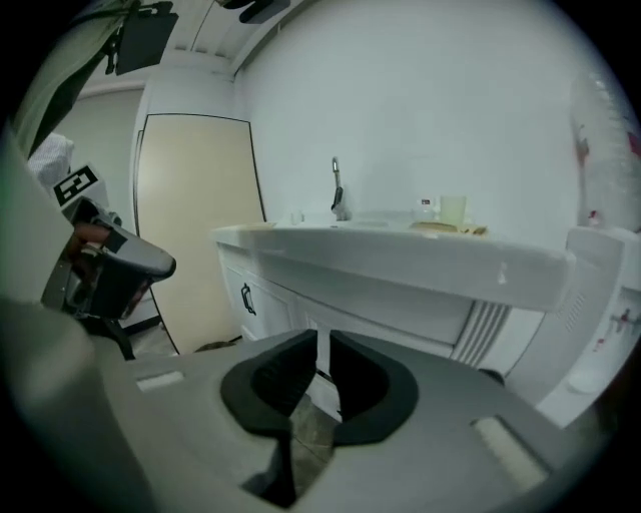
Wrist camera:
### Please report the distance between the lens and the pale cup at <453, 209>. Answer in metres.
approximately 0.339 metres

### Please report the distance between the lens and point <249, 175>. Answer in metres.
approximately 1.091 metres

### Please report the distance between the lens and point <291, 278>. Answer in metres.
approximately 0.309 metres

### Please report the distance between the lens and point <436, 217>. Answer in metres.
approximately 0.378 metres

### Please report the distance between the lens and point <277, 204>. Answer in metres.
approximately 1.022 metres

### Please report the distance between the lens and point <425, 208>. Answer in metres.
approximately 0.400 metres

